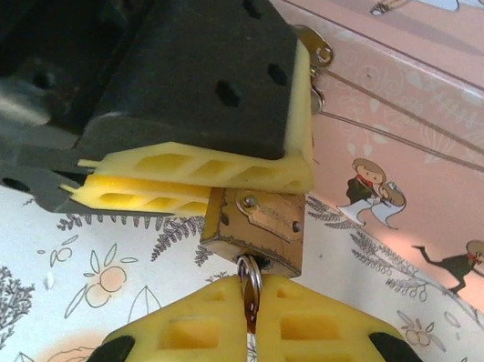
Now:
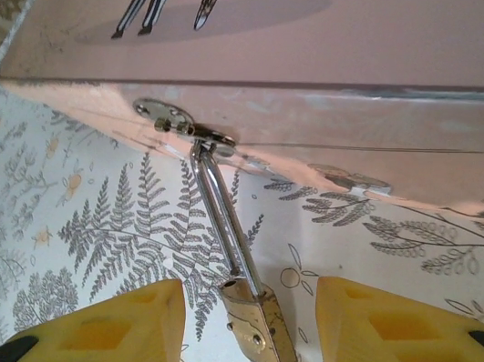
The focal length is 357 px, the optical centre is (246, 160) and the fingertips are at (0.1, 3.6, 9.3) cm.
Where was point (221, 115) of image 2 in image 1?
[369, 72]
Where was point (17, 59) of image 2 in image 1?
out of view
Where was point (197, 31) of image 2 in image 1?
[373, 15]
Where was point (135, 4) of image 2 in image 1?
out of view
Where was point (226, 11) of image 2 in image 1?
[400, 18]
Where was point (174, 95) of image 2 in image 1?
[345, 37]
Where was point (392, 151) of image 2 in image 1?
[460, 164]
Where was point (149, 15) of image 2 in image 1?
out of view
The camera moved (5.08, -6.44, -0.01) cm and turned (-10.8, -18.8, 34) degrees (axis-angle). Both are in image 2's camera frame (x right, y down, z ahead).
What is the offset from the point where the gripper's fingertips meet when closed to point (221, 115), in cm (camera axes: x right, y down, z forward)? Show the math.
Match in image 1: (369, 72)
Lens distortion: small
With the camera's turn undone = (369, 72) rotated by (10.8, 18.8, -34) degrees = (416, -132)
Disparity in y = -132 − 115 = -247 px
Pixels from centre = -132 − 160 = -292 px
Depth = (focal length × move down − pixels from centre × move ahead) ÷ disparity = (357 × (-6.44) − (-292) × (-0.01)) ÷ (-247) = (-2299.08 − 2.92) ÷ (-247) = -2302 ÷ (-247) = 9.3 cm
Right of the camera = (x − centre x) × depth ÷ focal length = (221 − 246) × 9.3 ÷ 357 = -0.7 cm
Down from the camera = (y − centre y) × depth ÷ focal length = (115 − 160) × 9.3 ÷ 357 = -1.2 cm
Offset = (right, down, depth) − fingertips = (-0.7, -1.2, 9.3) − (0.1, 3.6, 9.3) = (-0.8, -4.8, 0.0) cm
Between the fingers? no
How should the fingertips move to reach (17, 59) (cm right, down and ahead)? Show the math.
Match in image 1: out of view, so can't triangulate
Depth ≈ 15.7 cm
Right of the camera = (x − centre x) × depth ÷ focal length = (17 − 246) × 15.7 ÷ 357 = -10.1 cm
Down from the camera = (y − centre y) × depth ÷ focal length = (59 − 160) × 15.7 ÷ 357 = -4.4 cm
Offset = (right, down, depth) − fingertips = (-10.1, -4.4, 15.7) − (0.1, 3.6, 9.3) = (-10.2, -8.0, 6.4) cm
Between the fingers? no
